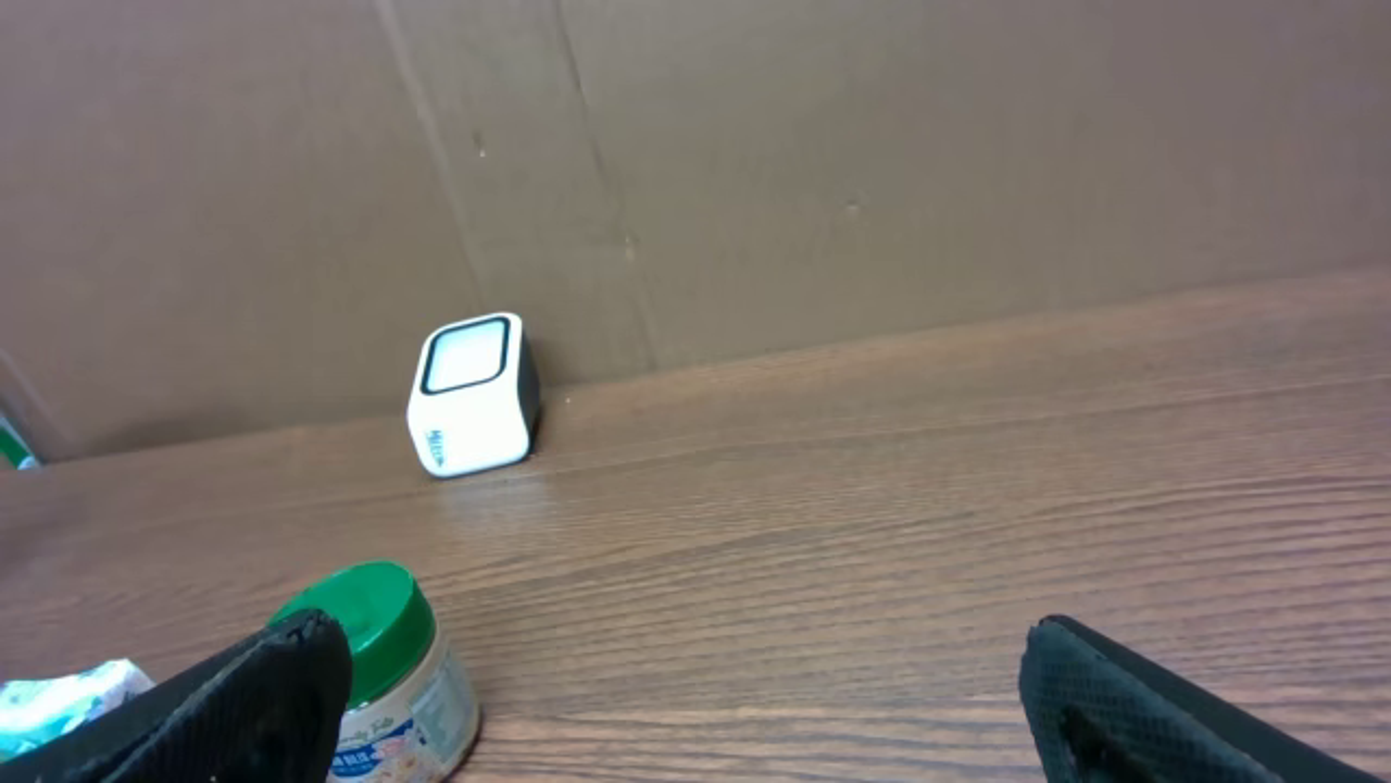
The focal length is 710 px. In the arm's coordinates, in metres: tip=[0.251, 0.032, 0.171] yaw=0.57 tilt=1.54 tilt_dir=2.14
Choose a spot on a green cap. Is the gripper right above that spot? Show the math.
Green cap: pixel (370, 597)
Going straight down, the gripper lands: below the picture
Error right in the picture ≈ -0.161 m
Error up in the picture ≈ 0.154 m
Picture right, in the arm's axes = (cos(yaw), sin(yaw)) = (cos(0.57), sin(0.57)) = (0.842, 0.540)
Picture up, in the arm's axes = (-sin(yaw), cos(yaw)) = (-0.540, 0.842)
Move = error right × picture right + error up × picture up = -0.161 × (0.842, 0.540) + 0.154 × (-0.540, 0.842) = (-0.219, 0.043) m
New position = tip + move = (0.251, 0.032) + (-0.219, 0.043) = (0.032, 0.075) m
Length of the move = √((-0.219)² + 0.043²) = 0.223 m
Lined up (within 0.02 m)? 0.223 ≥ 0.02, so no
